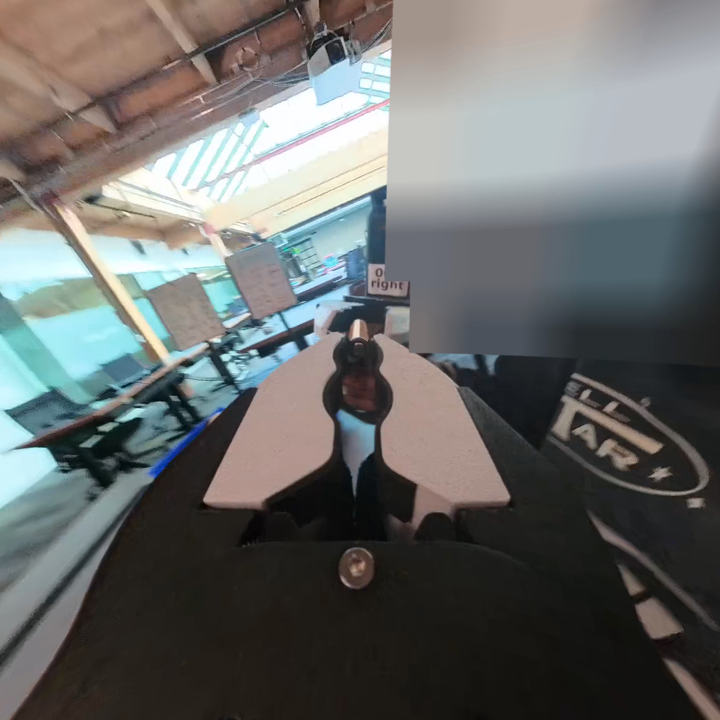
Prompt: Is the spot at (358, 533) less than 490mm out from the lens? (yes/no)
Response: yes

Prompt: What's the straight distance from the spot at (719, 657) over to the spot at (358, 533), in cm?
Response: 25.9cm

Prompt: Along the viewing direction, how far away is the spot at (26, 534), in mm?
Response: 2575mm

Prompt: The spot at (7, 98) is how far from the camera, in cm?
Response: 282.8cm

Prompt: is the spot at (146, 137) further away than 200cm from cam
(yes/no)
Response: yes

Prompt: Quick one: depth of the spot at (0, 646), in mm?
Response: 435mm

